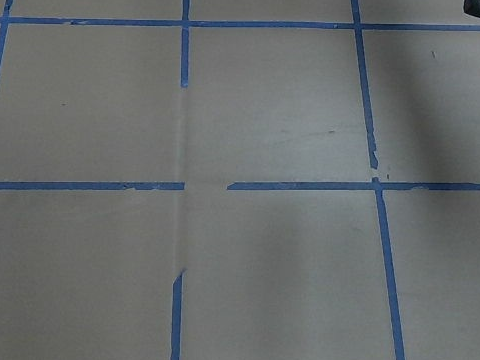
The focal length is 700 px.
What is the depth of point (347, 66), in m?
0.95
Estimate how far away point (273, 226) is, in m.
0.83
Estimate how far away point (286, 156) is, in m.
0.87
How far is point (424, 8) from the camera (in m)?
1.00
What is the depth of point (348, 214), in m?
0.84
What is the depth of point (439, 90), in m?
0.94
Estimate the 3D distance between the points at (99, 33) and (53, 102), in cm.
11.7
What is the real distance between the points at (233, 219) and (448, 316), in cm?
26.8
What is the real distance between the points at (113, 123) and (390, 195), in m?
0.36
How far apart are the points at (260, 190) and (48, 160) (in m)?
0.26
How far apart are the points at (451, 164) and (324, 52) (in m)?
0.22
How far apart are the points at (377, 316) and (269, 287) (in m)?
0.12
